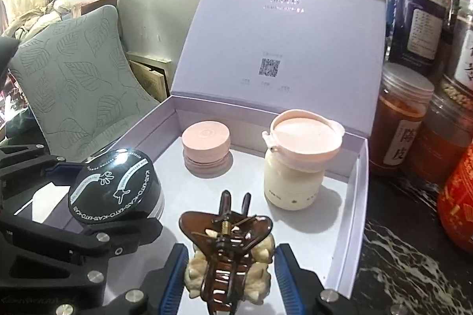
### Is the pink cap located at [205, 140]'s width under 70 mm?
yes

### how far away is the brown hair clip located at [240, 232] from the camera in this shot
I need it in mm. Roughly is fine.
around 114 mm

### Give the depth of the pink cap located at [205, 140] relative to the camera. I need it in mm. Roughly is fine.
around 243 mm

